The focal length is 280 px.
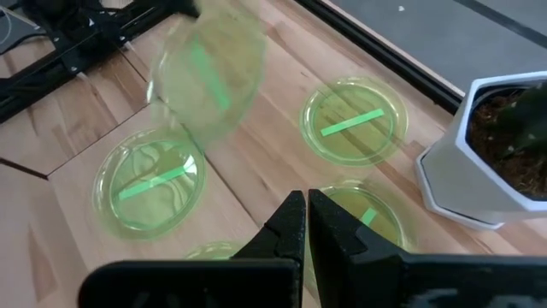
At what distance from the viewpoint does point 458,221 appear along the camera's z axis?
1.126 feet

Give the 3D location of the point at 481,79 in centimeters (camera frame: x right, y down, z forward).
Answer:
(19.9, -7.3, 27.0)

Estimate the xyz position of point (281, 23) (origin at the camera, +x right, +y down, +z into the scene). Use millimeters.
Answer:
(4, -250, 530)

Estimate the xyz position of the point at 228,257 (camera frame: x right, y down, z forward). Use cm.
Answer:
(-6.0, 12.3, 32.9)

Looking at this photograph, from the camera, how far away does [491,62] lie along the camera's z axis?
1457 millimetres

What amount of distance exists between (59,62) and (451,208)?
2.314 ft

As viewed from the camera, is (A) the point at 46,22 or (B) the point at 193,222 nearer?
(B) the point at 193,222

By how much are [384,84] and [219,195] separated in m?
0.31

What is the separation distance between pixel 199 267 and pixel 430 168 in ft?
1.16

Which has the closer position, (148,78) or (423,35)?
(148,78)

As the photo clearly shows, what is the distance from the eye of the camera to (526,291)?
36mm

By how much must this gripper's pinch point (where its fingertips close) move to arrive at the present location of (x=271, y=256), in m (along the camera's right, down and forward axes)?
(-0.012, 0.003, -0.051)

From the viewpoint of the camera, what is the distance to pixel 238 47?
521mm

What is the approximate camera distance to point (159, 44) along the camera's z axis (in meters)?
0.55

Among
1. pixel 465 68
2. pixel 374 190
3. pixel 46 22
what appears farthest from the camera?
pixel 465 68

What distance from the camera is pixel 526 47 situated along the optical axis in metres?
1.47

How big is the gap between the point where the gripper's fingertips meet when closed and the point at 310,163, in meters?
0.30

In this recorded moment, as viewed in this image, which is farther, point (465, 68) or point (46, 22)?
point (465, 68)

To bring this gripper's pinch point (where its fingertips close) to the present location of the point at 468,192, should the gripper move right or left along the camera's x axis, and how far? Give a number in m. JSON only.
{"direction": "right", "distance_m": 0.173}

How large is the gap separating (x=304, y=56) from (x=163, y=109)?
0.833 ft

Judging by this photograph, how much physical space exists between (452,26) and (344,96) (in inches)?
61.99

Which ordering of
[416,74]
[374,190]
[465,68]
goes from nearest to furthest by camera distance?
1. [374,190]
2. [416,74]
3. [465,68]

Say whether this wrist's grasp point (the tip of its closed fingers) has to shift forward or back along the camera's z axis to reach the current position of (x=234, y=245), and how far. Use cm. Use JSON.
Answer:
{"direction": "forward", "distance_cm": 22.4}

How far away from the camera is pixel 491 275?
0.04m

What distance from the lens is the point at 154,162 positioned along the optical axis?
1.289 feet

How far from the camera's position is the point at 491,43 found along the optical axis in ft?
4.93

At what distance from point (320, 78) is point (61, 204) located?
43.3 cm
